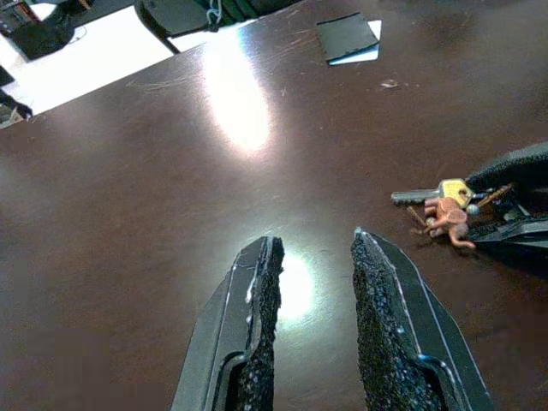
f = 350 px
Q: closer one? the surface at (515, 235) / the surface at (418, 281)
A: The surface at (418, 281)
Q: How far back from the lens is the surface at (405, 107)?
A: 29.6 centimeters
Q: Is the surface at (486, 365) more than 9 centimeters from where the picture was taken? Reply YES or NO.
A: YES
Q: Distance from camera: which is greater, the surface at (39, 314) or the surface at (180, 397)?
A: The surface at (39, 314)
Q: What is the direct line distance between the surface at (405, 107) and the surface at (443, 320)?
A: 26.0 centimeters
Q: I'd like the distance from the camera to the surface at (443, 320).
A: 7.2 centimeters
